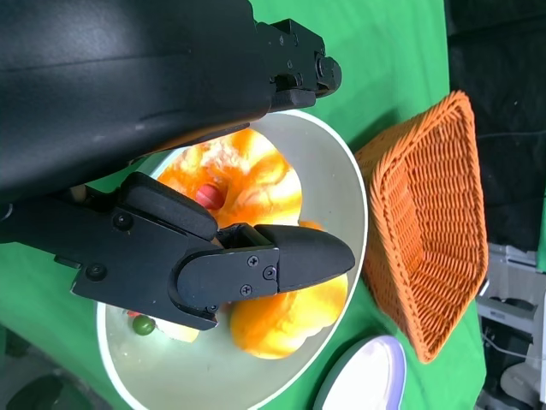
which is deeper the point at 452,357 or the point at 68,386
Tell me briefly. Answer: It would be the point at 452,357.
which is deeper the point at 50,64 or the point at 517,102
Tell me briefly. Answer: It would be the point at 517,102.
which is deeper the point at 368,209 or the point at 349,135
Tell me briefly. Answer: It would be the point at 349,135.
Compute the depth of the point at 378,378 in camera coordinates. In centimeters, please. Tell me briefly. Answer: 49.3 centimeters or so.
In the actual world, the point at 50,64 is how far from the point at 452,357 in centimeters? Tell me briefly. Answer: ~81.3 centimeters
